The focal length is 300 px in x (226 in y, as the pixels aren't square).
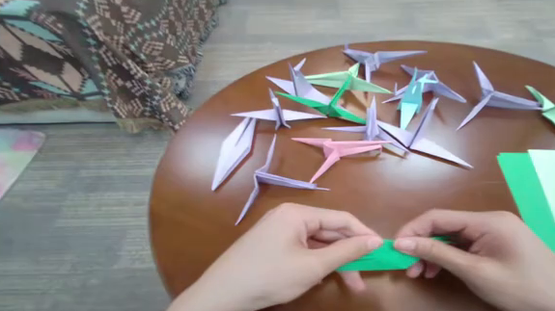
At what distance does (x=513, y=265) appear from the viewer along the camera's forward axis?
5.91 inches

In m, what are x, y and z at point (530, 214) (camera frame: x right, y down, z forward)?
(0.247, 0.074, 0.257)

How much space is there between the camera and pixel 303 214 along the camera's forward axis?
0.194m

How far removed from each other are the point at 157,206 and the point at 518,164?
1.272ft

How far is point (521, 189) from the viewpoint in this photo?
278 millimetres

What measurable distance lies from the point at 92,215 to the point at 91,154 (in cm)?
36.0

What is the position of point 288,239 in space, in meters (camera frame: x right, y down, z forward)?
(0.006, 0.068, 0.179)

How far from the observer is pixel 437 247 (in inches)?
7.12

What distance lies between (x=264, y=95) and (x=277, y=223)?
0.321m

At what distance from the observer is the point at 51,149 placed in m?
1.370

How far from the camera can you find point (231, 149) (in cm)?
35.8

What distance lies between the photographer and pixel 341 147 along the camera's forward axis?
12.68 inches

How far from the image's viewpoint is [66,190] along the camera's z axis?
1.145 meters

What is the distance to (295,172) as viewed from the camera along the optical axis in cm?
37.1

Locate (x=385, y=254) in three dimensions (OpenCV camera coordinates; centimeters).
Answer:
(7.5, 9.2, 19.3)
